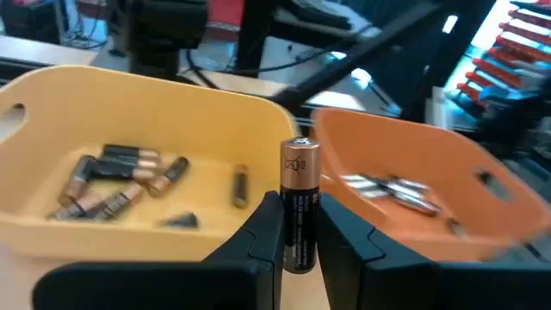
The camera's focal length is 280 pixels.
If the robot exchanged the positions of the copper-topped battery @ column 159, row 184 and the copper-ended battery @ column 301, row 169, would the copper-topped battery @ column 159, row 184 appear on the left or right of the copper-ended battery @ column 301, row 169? right
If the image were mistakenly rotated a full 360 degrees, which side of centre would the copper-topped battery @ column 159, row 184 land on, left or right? left
